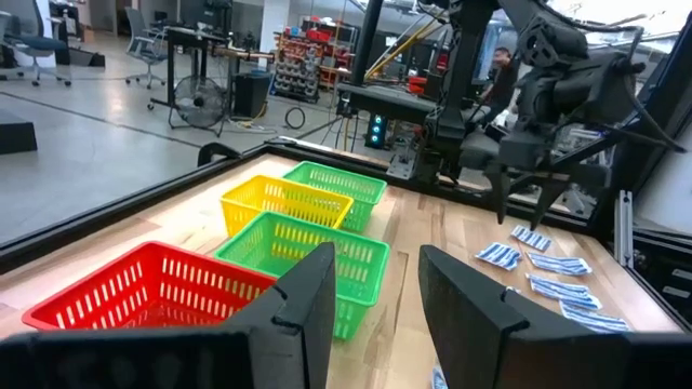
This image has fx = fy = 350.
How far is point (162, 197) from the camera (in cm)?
52.7
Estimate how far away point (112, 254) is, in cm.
39.2
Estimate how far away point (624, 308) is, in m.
0.482
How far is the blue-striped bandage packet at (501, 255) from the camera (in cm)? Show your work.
Real span ≈ 5.1 cm
Edge pixels: (485, 249), (517, 261)
Span in pixels = √((517 - 485)² + (261 - 249)²) = 34 px
Distance from the camera = focal length · real span / span in pixels = 350 · 5.1 / 34 = 52.5 cm
